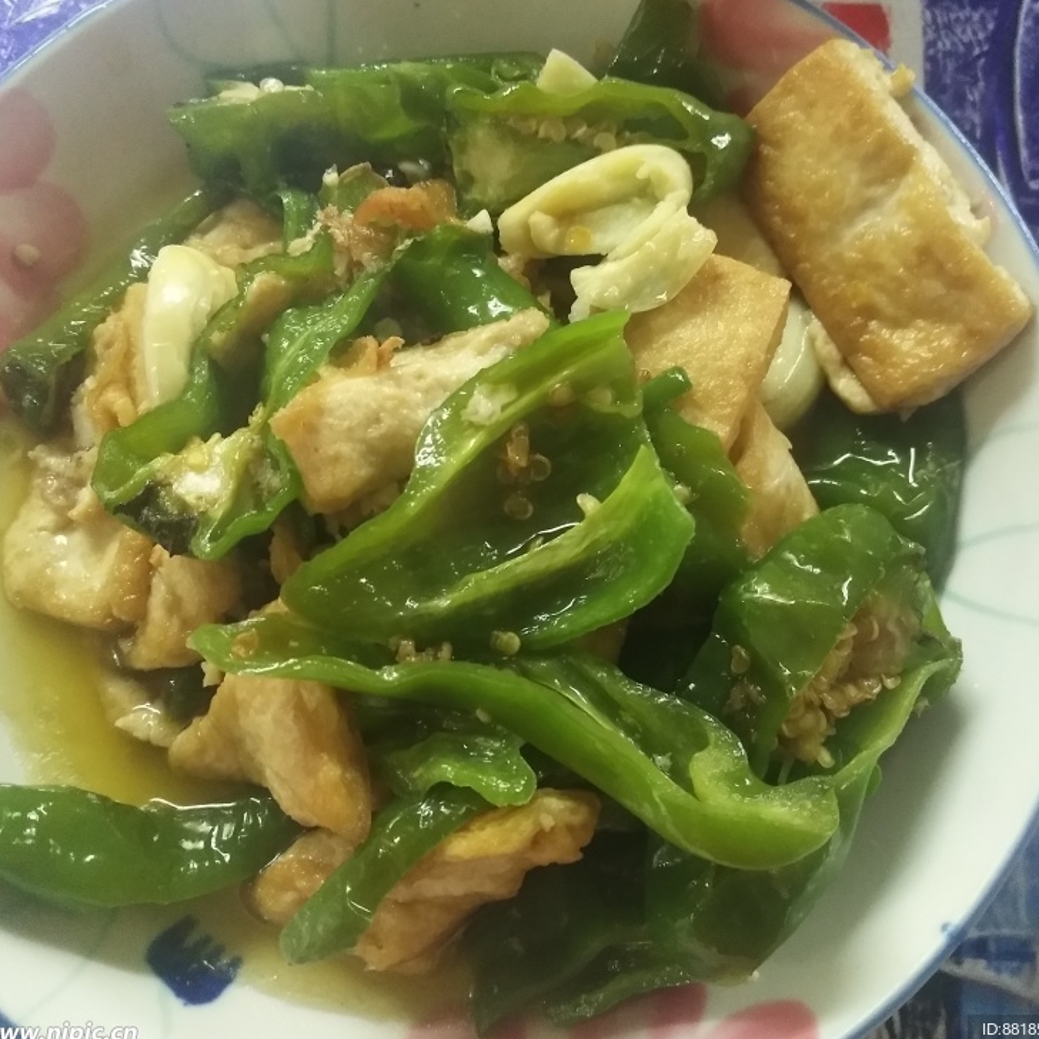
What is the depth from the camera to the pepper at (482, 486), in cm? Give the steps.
Edge pixels: (281, 598), (654, 449)
True size across the view ≈ 7.9 cm
Size in the image = √((654 − 281)² + (598 − 449)²) = 402 px
Focal length ≈ 1100 px
Depth = focal length × true size / size in the image = 1100 × 7.9 / 402 = 21.6 cm
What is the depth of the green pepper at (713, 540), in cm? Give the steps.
Edge pixels: (681, 369), (655, 688)
True size across the view ≈ 6.7 cm
Size in the image = √((681 − 655)² + (688 − 369)²) = 320 px
Depth = focal length × true size / size in the image = 1100 × 6.7 / 320 = 23.0 cm
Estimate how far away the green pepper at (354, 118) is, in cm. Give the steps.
Edge pixels: (169, 118), (538, 62)
True size across the view ≈ 8.4 cm
Size in the image = √((538 − 169)² + (118 − 62)²) = 373 px
Depth = focal length × true size / size in the image = 1100 × 8.4 / 373 = 24.8 cm
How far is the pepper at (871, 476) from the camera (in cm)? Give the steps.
Edge pixels: (940, 399), (940, 588)
True size across the view ≈ 4.1 cm
Size in the image = 588 − 399 = 189 px
Depth = focal length × true size / size in the image = 1100 × 4.1 / 189 = 23.9 cm
